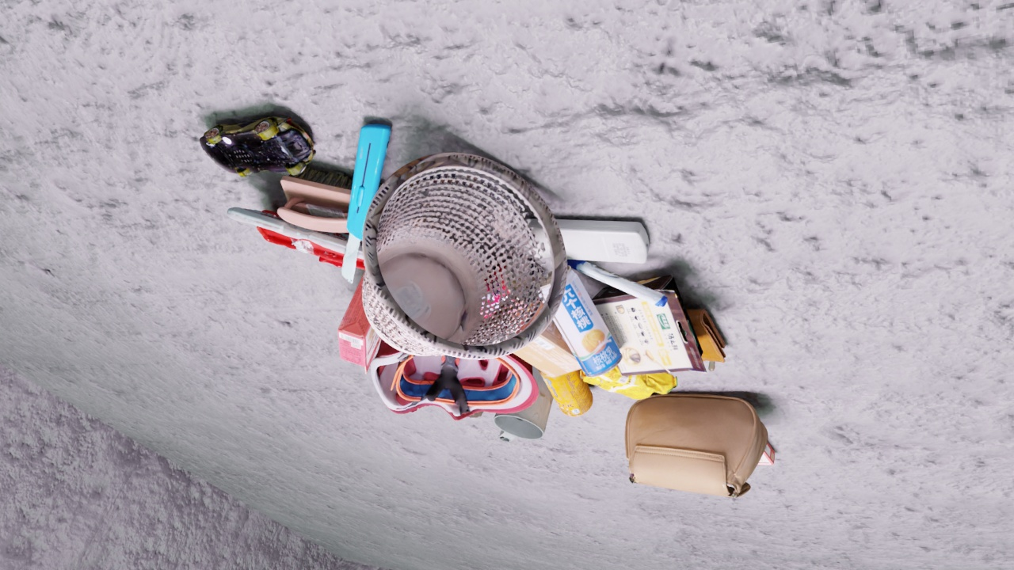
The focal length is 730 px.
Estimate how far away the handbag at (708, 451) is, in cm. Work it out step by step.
Edge pixels: (624, 434), (774, 451)
Real size ≈ 22.3 cm
Size in pixels = √((774 - 624)² + (451 - 434)²) = 151 px
Distance from the camera = focal length × real size / size in pixels = 730 × 22.3 / 151 = 107.8 cm
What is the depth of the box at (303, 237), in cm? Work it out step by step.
Edge pixels: (227, 213), (363, 256)
Real size ≈ 19.0 cm
Size in pixels = √((363 - 227)² + (256 - 213)²) = 143 px
Distance from the camera = focal length × real size / size in pixels = 730 × 19.0 / 143 = 97.0 cm
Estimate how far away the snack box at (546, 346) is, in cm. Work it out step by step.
Edge pixels: (545, 328), (578, 370)
Real size ≈ 7.1 cm
Size in pixels = √((578 - 545)² + (370 - 328)²) = 53 px
Distance from the camera = focal length × real size / size in pixels = 730 × 7.1 / 53 = 97.8 cm
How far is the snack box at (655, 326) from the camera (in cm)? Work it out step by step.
Edge pixels: (639, 281), (673, 372)
Real size ≈ 12.0 cm
Size in pixels = √((673 - 639)² + (372 - 281)²) = 97 px
Distance from the camera = focal length × real size / size in pixels = 730 × 12.0 / 97 = 90.3 cm
